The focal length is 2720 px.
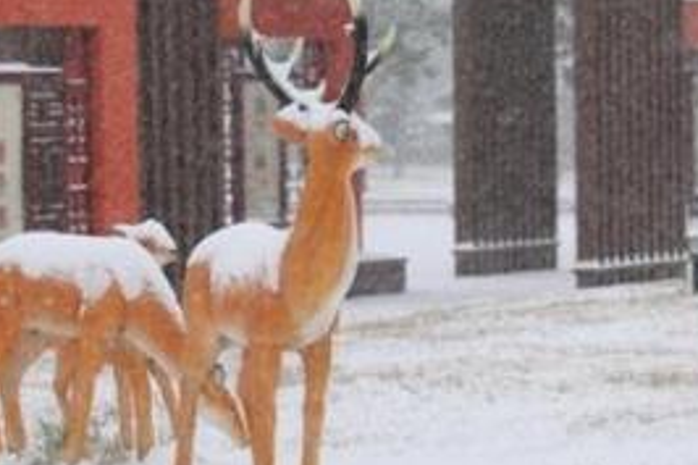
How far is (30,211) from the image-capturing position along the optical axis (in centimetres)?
2336

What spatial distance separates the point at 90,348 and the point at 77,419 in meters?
0.55

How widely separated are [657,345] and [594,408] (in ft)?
14.9

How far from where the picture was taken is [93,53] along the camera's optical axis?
23971 millimetres

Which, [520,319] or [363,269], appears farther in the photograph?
[363,269]

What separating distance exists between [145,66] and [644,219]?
8.74m

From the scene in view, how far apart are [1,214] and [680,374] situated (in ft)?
20.1

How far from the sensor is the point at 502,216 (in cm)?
3534

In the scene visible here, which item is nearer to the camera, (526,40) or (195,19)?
(195,19)

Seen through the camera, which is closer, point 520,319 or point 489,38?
point 520,319

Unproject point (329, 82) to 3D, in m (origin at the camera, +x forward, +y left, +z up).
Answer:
(32.23, 0.23, 1.77)

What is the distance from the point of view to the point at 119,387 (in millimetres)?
15560

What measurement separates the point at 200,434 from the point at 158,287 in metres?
2.15

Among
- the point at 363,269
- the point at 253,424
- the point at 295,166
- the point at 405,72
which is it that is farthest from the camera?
the point at 405,72

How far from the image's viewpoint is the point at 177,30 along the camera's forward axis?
993 inches

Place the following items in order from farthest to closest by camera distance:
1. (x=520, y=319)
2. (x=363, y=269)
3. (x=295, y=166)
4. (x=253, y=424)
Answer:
(x=295, y=166)
(x=363, y=269)
(x=520, y=319)
(x=253, y=424)

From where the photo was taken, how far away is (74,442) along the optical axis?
1518 cm

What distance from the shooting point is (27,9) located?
2285cm

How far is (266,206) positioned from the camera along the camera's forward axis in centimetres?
3104

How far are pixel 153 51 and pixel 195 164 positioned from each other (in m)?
1.29

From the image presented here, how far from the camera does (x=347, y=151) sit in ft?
44.1

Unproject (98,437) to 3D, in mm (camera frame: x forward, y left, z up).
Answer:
(16031, 1477, -1206)

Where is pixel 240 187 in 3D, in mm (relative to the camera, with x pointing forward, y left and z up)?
(28250, 1132, 464)
